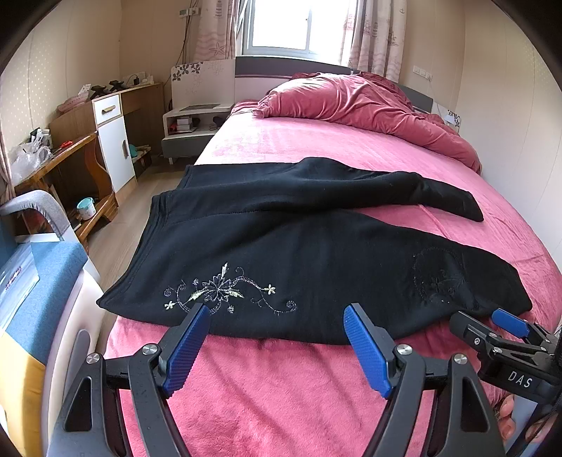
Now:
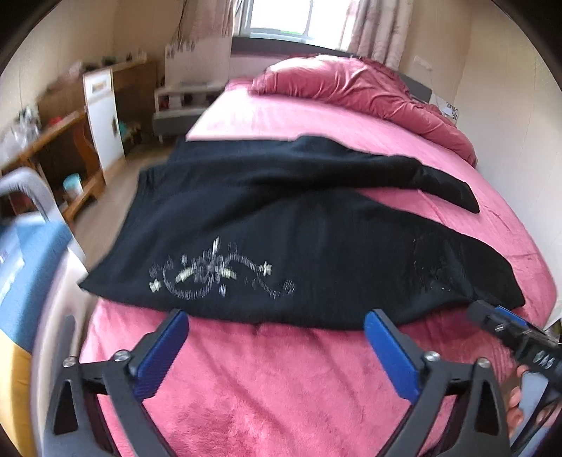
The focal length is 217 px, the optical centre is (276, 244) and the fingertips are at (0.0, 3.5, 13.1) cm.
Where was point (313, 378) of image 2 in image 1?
[313, 389]
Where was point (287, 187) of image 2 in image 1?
[290, 211]
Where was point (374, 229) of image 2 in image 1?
[375, 248]
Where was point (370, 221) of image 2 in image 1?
[371, 240]
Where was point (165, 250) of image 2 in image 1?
[178, 275]
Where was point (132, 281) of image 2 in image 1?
[147, 302]
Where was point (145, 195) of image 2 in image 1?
[158, 222]
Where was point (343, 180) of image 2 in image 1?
[345, 202]
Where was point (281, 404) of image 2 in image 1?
[283, 411]
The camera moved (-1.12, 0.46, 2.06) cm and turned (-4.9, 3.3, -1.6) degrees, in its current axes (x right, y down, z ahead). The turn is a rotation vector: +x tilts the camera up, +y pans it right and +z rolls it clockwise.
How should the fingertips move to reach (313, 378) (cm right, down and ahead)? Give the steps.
In image 1: (313, 389)
Lens distortion: large, but it has little effect on this depth
With the camera's turn undone = (313, 389) rotated by (4.9, -3.3, 1.6) degrees = (295, 363)
Shift in x = 295 - 313 = -18 px
Pixels from centre = 295 - 276 = 19 px
Depth = (focal length × move right - pixels from centre × move ahead) / shift = (217 × (-1.12) - 19 × 2.06) / (-18) = (-243.04 - 39.14) / (-18) = -282.18 / (-18) = 15.7 cm
Right of the camera ≈ 3.1 cm
Down from the camera ≈ 11.4 cm
Offset = (right, down, depth) - fingertips = (3.1, 11.4, 15.7) - (0.0, 3.5, 13.1) = (3.1, 7.9, 2.6) cm
Between the fingers? no
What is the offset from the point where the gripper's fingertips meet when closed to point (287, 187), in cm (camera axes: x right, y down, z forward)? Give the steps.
In image 1: (290, 211)
Lens distortion: small
With the camera's turn undone = (290, 211) rotated by (4.9, -3.3, 1.6) degrees = (279, 192)
Shift in x = 279 - 287 = -8 px, too small to triangulate
Depth by eye ≈ 30.3 cm
Right of the camera ≈ 1.5 cm
Down from the camera ≈ -8.2 cm
Offset = (right, down, depth) - fingertips = (1.5, -8.2, 30.3) - (0.0, 3.5, 13.1) = (1.5, -11.7, 17.2) cm
Between the fingers? no
